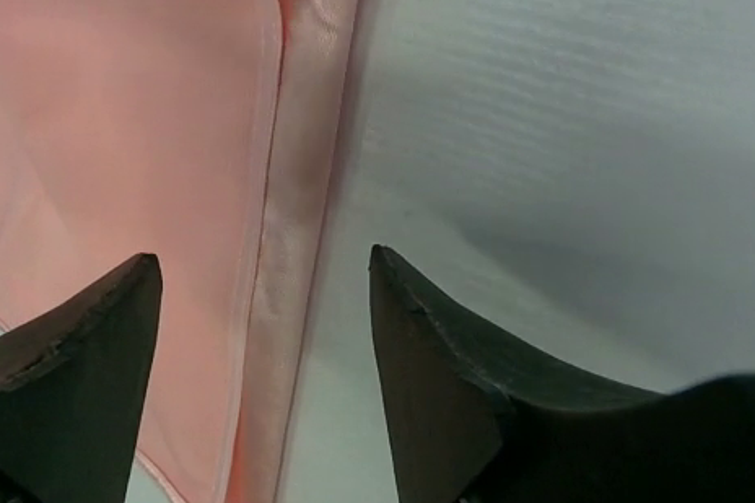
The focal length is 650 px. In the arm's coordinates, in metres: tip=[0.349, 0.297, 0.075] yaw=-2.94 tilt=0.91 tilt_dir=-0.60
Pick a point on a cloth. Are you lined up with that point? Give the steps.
Cloth: at (140, 49)
Going straight down, the gripper lands at: (365, 219)
Error right in the picture ≈ -0.090 m
Error up in the picture ≈ 0.044 m
Picture right, in the arm's axes = (cos(yaw), sin(yaw)) = (cos(-2.94), sin(-2.94)) = (-0.980, -0.200)
Picture up, in the arm's axes = (-sin(yaw), cos(yaw)) = (0.200, -0.980)
Move = error right × picture right + error up × picture up = -0.090 × (-0.980, -0.200) + 0.044 × (0.200, -0.980) = (0.097, -0.025) m
Target = tip + move = (0.349, 0.297) + (0.097, -0.025) = (0.446, 0.272) m
Length of the move = √(0.097² + (-0.025)²) = 0.100 m
Lined up (within 0.02 m)? 0.100 ≥ 0.02, so no
